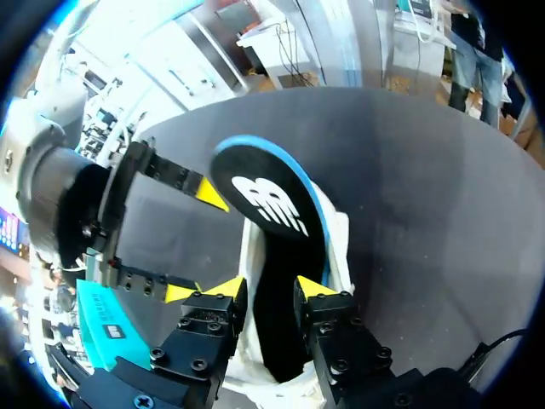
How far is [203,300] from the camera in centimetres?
7.6

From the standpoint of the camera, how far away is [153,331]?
0.261 metres

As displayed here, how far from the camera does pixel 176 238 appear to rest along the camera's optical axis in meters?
0.303

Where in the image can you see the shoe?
(340, 247)

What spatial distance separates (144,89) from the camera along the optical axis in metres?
1.259

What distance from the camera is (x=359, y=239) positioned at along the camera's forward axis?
18.8cm

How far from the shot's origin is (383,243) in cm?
17.5

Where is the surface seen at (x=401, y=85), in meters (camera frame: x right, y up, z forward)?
(1.079, 1.019, 0.929)

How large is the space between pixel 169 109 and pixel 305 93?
9.751 ft

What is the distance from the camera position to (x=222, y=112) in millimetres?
380

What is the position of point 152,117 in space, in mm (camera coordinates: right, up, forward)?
(-2330, 1785, 2619)

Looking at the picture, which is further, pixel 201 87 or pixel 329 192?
pixel 201 87

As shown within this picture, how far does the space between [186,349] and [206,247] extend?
0.756ft

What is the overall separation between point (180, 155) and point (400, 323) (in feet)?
1.715

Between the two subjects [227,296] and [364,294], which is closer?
[227,296]

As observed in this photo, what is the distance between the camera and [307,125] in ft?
0.881

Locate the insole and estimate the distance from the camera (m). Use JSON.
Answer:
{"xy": [272, 214], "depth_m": 0.120}

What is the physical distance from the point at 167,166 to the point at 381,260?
0.237 meters

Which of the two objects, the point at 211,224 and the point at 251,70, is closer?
the point at 211,224
